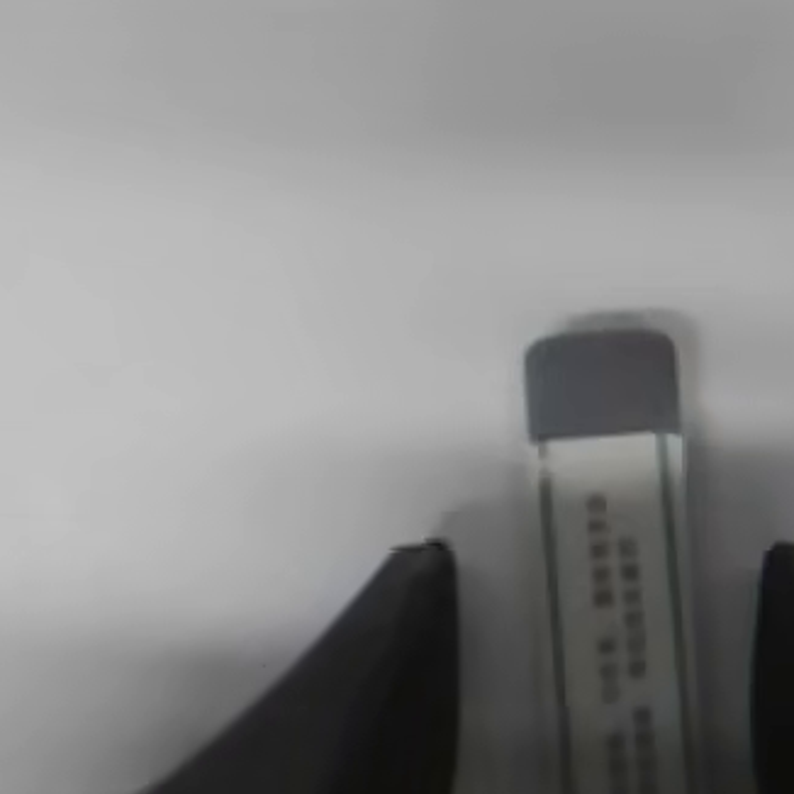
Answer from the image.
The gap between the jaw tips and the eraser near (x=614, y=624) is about 0.2 centimeters.
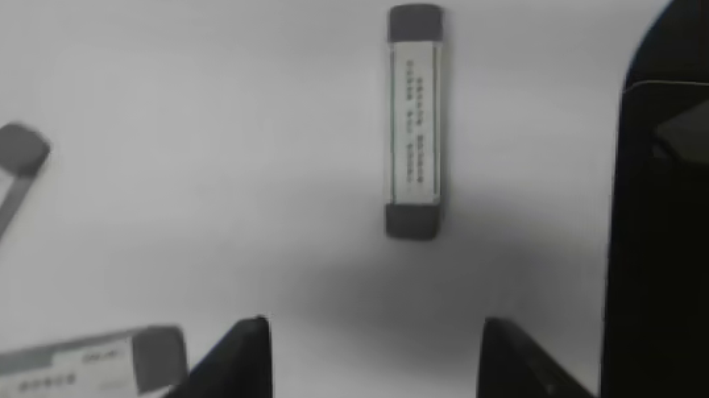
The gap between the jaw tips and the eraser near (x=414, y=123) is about 8.2 centimeters.
